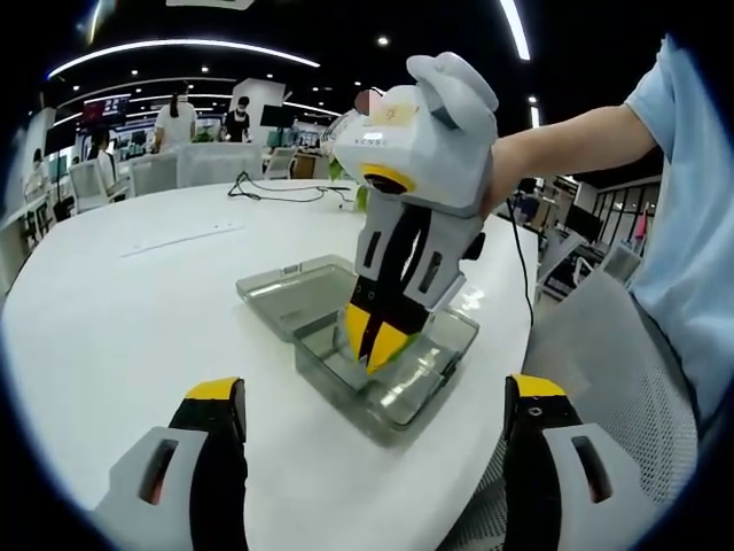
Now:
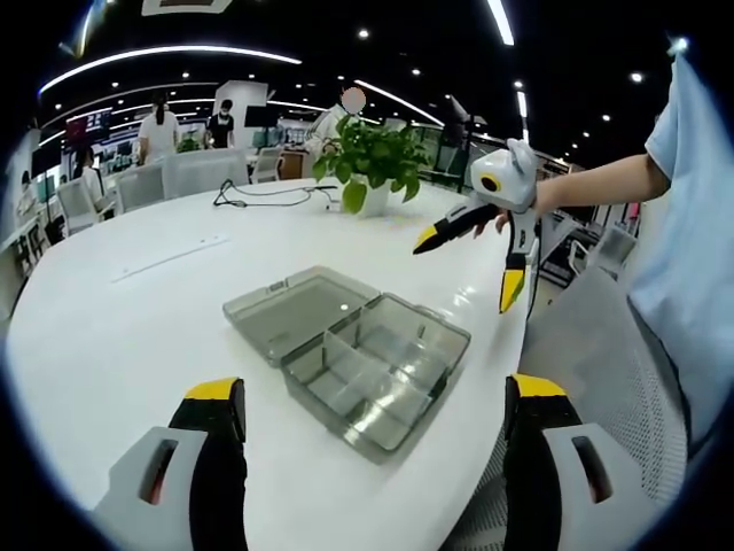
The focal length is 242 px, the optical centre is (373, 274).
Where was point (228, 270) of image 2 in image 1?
[242, 254]
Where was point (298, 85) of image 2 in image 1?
[315, 88]
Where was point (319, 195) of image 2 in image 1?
[333, 195]
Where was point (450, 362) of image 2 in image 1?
[459, 348]
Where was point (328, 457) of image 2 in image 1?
[334, 435]
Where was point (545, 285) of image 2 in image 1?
[548, 300]
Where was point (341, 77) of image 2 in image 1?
[357, 83]
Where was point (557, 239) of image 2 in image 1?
[563, 253]
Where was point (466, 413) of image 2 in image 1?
[472, 402]
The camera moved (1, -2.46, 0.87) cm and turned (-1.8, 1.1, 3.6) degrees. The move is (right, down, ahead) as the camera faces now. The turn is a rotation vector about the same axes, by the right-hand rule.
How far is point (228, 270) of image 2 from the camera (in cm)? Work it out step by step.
Same point in image 1: (242, 254)
Lens distortion: too large to triangulate
Estimated depth ≈ 35.8 cm
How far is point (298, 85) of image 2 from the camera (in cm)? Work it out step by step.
Same point in image 1: (315, 88)
Lens distortion: too large to triangulate
Estimated depth ≈ 394.2 cm
